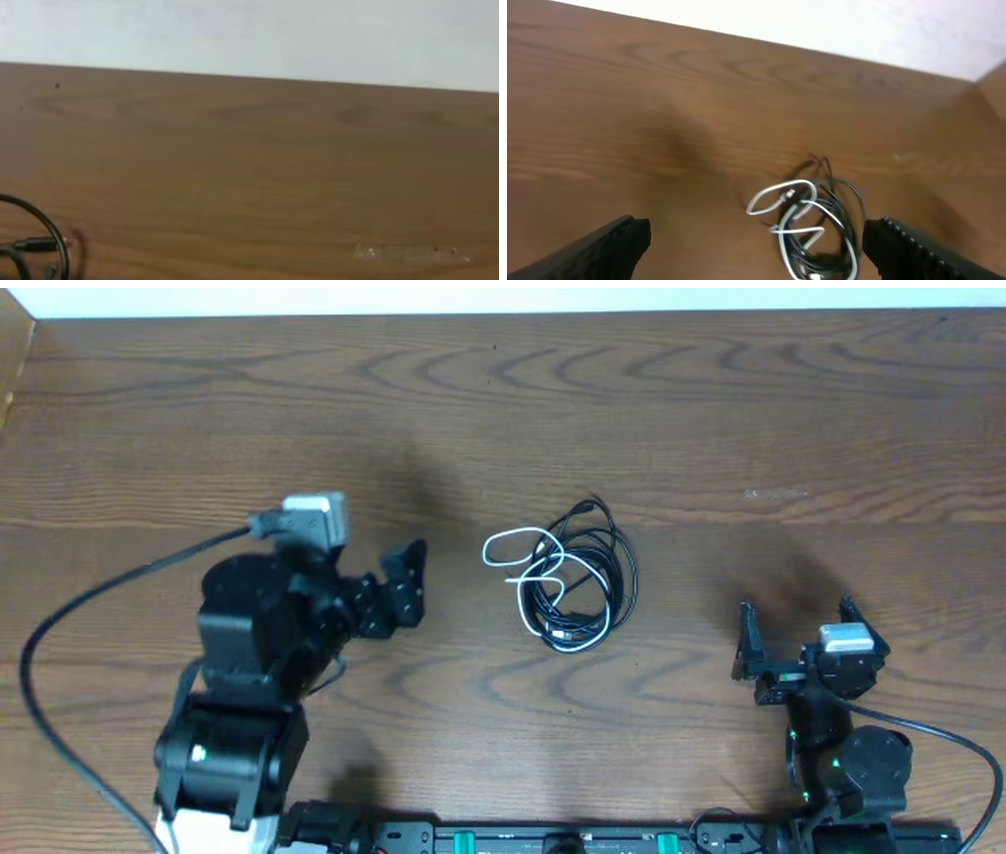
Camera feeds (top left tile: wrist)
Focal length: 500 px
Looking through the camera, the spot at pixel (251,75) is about 0.63 m away.
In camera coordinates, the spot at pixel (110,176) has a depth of 0.45 m.
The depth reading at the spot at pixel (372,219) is 0.38 m.
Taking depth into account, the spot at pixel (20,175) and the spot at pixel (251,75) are 0.28 m apart.
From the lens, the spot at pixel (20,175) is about 0.46 m away.
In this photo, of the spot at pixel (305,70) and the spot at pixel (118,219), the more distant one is the spot at pixel (305,70).
